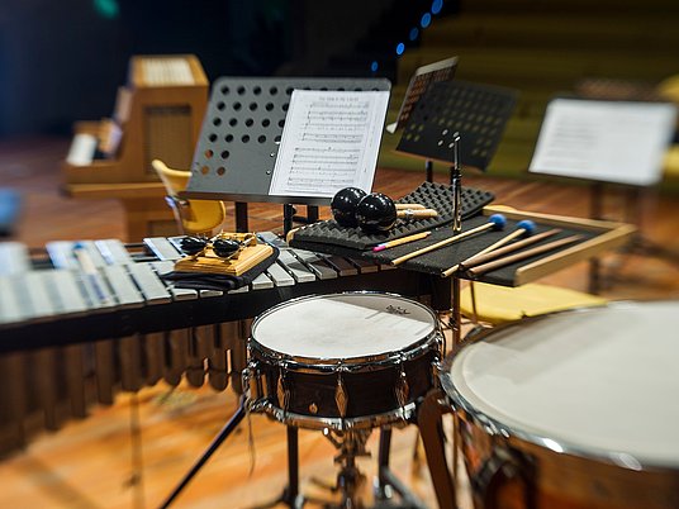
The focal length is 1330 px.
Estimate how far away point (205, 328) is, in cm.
257.6
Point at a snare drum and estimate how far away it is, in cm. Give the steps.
Position in the image: (343, 358)
Edge pixels: (245, 374), (440, 348)
Span in pixels = √((440 - 245)² + (374 - 348)²) = 197 px
Real span ≈ 36.7 cm
Depth = focal length · real span / span in pixels = 1330 · 36.7 / 197 = 247.8 cm
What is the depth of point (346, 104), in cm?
291.4
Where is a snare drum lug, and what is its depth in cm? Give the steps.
Position in the image: (402, 388)
Edge pixels: (402, 360), (402, 409)
Span in pixels = 409 - 360 = 49 px
Real span ≈ 9.2 cm
Depth = focal length · real span / span in pixels = 1330 · 9.2 / 49 = 249.7 cm
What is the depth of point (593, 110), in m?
2.220
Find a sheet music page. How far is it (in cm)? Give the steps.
Position in the image: (329, 142)
Edge pixels: (278, 195), (379, 91)
Span in pixels = √((379 - 278)² + (195 - 91)²) = 145 px
Real span ≈ 31.6 cm
Depth = focal length · real span / span in pixels = 1330 · 31.6 / 145 = 289.8 cm
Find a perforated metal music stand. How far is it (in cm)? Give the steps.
Position in the image: (253, 136)
Edge pixels: (188, 196), (332, 77)
Span in pixels = √((332 - 188)² + (196 - 77)²) = 187 px
Real span ≈ 41.6 cm
Depth = focal length · real span / span in pixels = 1330 · 41.6 / 187 = 295.9 cm
